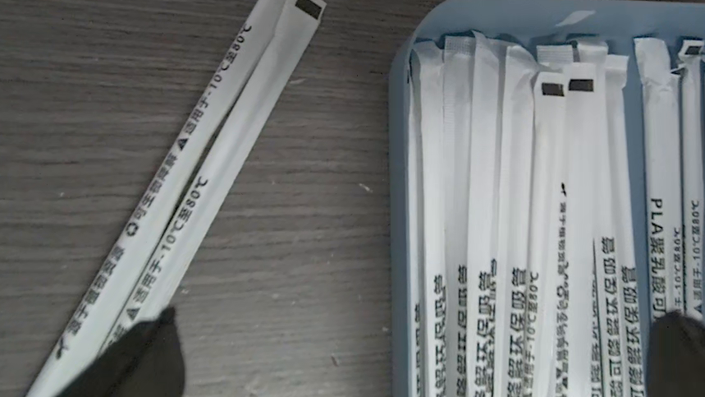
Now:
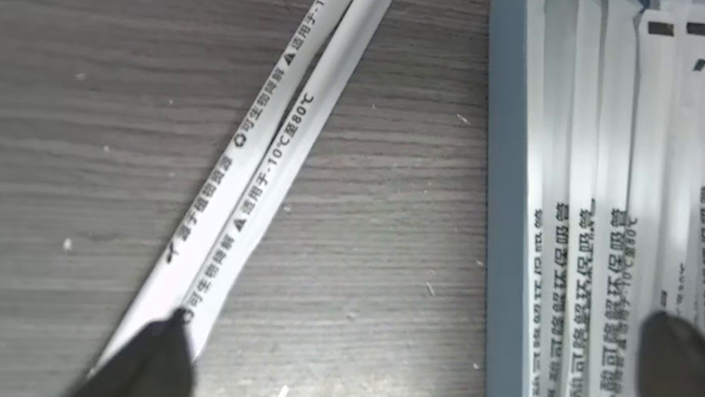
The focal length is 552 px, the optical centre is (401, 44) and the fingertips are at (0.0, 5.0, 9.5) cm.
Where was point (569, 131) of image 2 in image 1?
[467, 194]
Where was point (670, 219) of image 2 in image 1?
[571, 272]
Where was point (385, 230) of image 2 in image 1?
[287, 304]
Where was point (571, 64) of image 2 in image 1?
[468, 128]
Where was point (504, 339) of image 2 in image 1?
out of view
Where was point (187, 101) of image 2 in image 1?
[79, 191]
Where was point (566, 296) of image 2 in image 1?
[467, 358]
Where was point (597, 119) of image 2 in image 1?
[495, 180]
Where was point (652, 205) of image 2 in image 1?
[552, 260]
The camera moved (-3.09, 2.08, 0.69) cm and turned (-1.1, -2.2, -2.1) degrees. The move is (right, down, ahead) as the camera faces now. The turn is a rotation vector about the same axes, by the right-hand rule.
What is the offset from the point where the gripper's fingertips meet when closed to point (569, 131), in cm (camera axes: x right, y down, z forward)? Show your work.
In image 1: (467, 194)
Lens distortion: small
Without the rotation = (467, 194) rotated by (1.1, 2.2, 2.1) degrees = (483, 186)
Disparity in x = 483 - 569 = -86 px
Pixels from centre = 483 - 401 = 82 px
Depth = (focal length * move right - pixels from centre * move ahead) / disparity = (552 * (-3.09) - 82 * 0.69) / (-86) = (-1705.68 - 56.58) / (-86) = -1762.26 / (-86) = 20.5 cm
Right of the camera ≈ 6.2 cm
Down from the camera ≈ 3.0 cm
Offset = (right, down, depth) - fingertips = (6.2, 3.0, 20.5) - (0.0, 5.0, 9.5) = (6.2, -2.0, 11.0) cm
If I closed now, would that point be between the fingertips? no
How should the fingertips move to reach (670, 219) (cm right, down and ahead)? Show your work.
In image 1: (571, 272)
Lens distortion: small
Without the rotation = (571, 272) rotated by (1.1, 2.2, 2.1) degrees = (585, 269)
Disparity in x = 585 - 670 = -85 px
Pixels from centre = 585 - 401 = 184 px
Depth = (focal length * move right - pixels from centre * move ahead) / disparity = (552 * (-3.09) - 184 * 0.69) / (-85) = (-1705.68 - 126.96) / (-85) = -1832.64 / (-85) = 21.6 cm
Right of the camera ≈ 10.5 cm
Down from the camera ≈ 6.4 cm
Offset = (right, down, depth) - fingertips = (10.5, 6.4, 21.6) - (0.0, 5.0, 9.5) = (10.5, 1.4, 12.1) cm
If I closed now, would that point be between the fingertips? no
